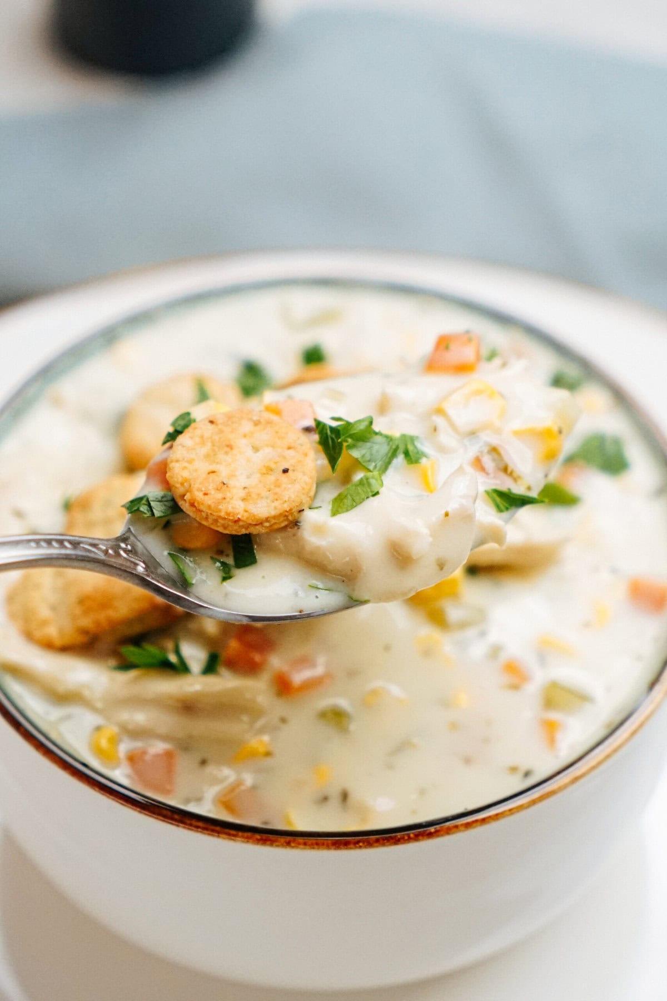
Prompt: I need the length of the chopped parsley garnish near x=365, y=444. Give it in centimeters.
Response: 1.7 centimeters.

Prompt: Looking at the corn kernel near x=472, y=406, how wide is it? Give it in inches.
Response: 0.3 inches.

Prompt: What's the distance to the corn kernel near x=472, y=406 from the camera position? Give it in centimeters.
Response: 26.3 centimeters.

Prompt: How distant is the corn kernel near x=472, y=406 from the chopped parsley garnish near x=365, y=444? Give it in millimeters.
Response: 20 millimeters.

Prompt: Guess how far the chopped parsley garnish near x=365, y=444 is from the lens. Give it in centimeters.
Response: 25.4 centimeters.

